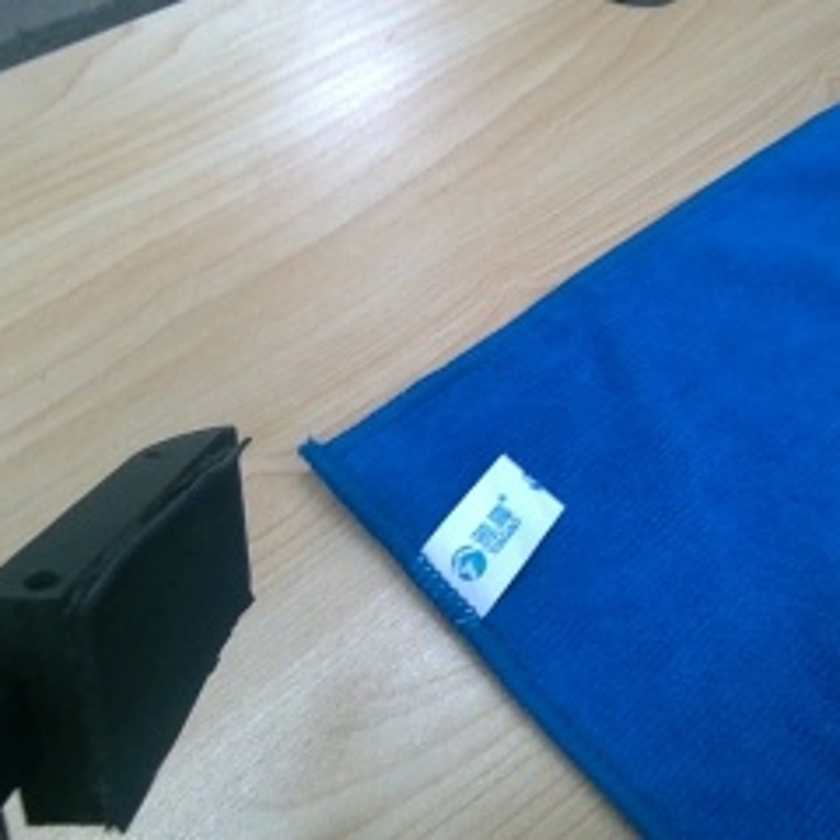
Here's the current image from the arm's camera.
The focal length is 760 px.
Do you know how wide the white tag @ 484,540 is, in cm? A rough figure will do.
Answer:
2
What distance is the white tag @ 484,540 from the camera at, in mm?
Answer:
180
